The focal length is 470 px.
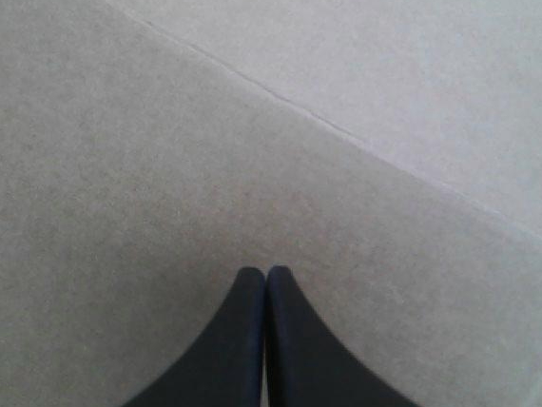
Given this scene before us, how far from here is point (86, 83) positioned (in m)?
0.17

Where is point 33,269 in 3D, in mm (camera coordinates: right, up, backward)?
(-86, -24, -170)

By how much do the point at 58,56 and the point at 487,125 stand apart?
5.93 inches

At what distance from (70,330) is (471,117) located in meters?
0.16

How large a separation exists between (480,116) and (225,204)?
9.1cm

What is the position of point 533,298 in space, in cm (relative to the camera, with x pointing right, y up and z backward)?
(8.7, -3.1, -16.2)

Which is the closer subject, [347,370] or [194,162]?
[347,370]

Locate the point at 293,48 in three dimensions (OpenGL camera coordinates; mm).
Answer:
(8, 54, -161)

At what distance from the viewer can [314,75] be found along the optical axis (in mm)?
161

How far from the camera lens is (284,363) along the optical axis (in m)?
0.08

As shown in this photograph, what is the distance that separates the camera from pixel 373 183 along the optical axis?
16.3 centimetres

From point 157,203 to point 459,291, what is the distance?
0.354 ft

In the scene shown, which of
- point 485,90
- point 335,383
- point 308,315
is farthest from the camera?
point 485,90

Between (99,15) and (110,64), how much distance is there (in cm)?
1.8

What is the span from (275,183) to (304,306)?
0.07m

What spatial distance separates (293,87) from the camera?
0.16 metres

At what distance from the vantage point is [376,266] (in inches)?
6.48

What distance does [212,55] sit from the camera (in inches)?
6.38

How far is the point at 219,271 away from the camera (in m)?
0.17

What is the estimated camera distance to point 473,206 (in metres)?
0.16

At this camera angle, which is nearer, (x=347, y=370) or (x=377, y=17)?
(x=347, y=370)

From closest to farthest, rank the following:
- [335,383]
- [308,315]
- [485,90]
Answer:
[335,383] → [308,315] → [485,90]

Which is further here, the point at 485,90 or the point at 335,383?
the point at 485,90
